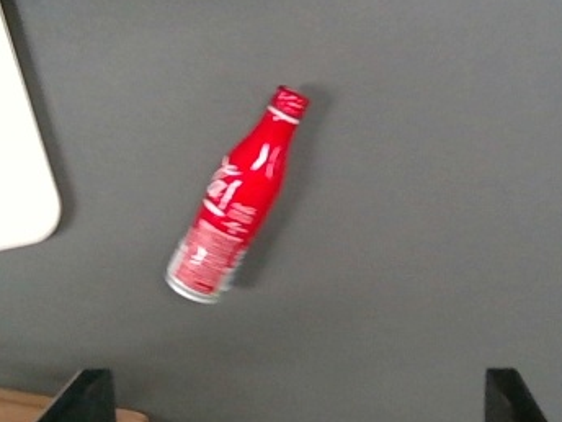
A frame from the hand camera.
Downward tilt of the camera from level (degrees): 74°
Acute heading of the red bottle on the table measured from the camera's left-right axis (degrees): 63°
